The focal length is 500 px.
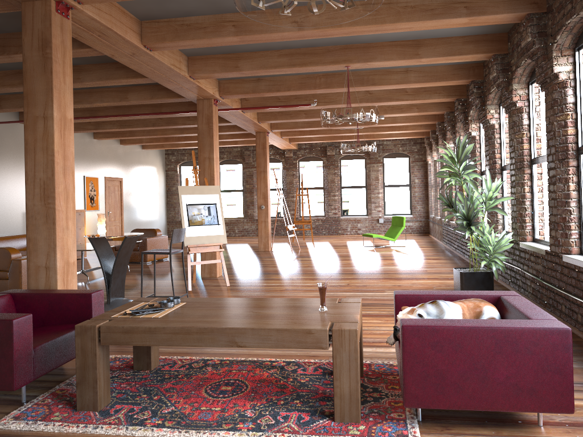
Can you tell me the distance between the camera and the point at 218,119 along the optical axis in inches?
461

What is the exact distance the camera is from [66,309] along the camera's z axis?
404 cm

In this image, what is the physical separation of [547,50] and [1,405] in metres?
5.58

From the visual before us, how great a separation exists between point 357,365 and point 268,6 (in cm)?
213

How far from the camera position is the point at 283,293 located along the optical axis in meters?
7.04

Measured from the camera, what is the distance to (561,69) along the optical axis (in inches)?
194

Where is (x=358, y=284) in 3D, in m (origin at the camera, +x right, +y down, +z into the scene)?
(1.02, 1.35, 7.62)

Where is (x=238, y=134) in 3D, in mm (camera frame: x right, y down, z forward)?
(-1530, -1779, 14649)

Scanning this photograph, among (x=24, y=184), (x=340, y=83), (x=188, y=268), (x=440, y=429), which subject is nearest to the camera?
(x=440, y=429)

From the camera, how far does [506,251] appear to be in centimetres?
703

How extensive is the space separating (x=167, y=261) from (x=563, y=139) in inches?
340

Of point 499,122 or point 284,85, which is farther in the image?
point 284,85

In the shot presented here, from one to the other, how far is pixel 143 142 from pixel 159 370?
12.1 meters

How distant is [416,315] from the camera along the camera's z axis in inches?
122

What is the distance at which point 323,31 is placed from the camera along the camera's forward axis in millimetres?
5496

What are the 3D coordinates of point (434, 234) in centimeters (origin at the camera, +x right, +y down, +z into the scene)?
(440, 120, 1548)

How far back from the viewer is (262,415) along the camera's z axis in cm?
299

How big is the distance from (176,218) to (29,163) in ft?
47.0

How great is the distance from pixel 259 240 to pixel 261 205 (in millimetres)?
913

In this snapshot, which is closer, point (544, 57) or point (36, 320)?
point (36, 320)

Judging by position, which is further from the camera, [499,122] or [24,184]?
[24,184]

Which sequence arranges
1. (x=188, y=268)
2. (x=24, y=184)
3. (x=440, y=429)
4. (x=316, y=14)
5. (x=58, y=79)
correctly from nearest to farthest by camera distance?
(x=440, y=429), (x=316, y=14), (x=58, y=79), (x=188, y=268), (x=24, y=184)

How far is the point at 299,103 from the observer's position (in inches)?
391
